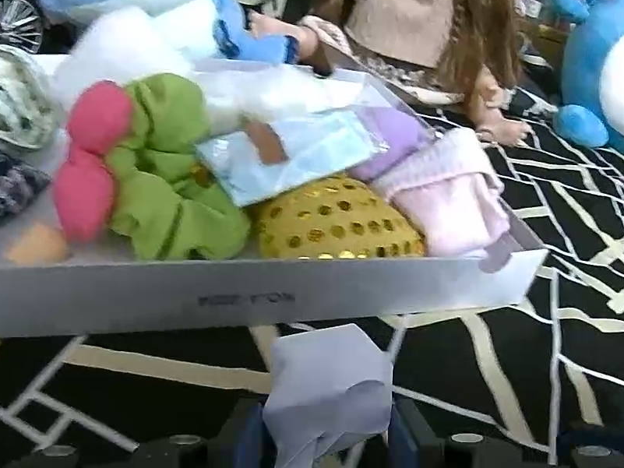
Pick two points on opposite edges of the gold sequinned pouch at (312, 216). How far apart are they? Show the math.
Actual size ≈ 7.0 cm
Endpoints: (251, 218), (404, 215)
Apparent size = √((404 - 251)² + (218 - 215)²) = 153 px
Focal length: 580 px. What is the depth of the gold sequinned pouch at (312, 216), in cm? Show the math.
Distance from the camera = focal length × actual size / apparent size = 580 × 7.0 / 153 = 26.5 cm
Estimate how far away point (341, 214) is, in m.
0.251
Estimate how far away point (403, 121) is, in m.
0.338
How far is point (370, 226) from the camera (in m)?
0.254
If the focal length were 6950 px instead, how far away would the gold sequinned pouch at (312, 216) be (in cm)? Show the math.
Distance from the camera = focal length × actual size / apparent size = 6950 × 7.0 / 153 = 318.0 cm
